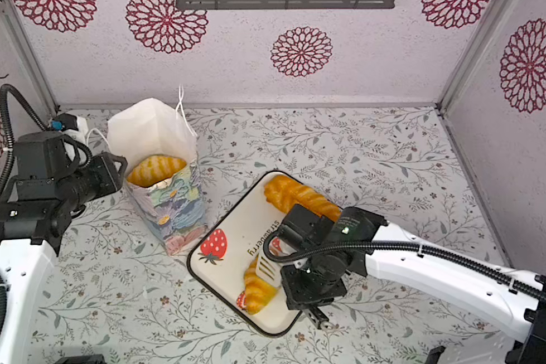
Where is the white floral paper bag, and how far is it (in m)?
(160, 158), 0.945 m
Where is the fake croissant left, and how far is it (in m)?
(151, 168), 0.934 m
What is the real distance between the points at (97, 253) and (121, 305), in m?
0.137
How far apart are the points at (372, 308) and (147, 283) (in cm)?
48.2
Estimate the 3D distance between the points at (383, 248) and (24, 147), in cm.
47.8
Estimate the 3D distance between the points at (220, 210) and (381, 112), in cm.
58.2
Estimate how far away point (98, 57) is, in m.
1.148
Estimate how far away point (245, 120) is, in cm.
120.9
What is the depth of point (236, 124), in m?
1.208
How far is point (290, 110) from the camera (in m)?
1.236
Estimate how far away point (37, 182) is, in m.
0.550
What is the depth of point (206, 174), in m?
1.089
